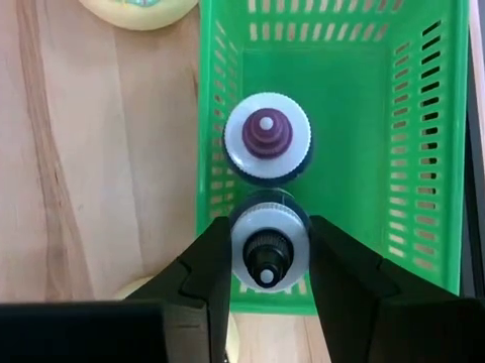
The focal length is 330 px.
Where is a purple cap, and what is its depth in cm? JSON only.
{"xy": [268, 132], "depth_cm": 10.4}
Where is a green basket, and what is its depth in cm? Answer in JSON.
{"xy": [364, 56], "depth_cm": 20.0}
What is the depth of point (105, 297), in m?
0.20
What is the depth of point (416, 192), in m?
0.17
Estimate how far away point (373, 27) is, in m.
0.19
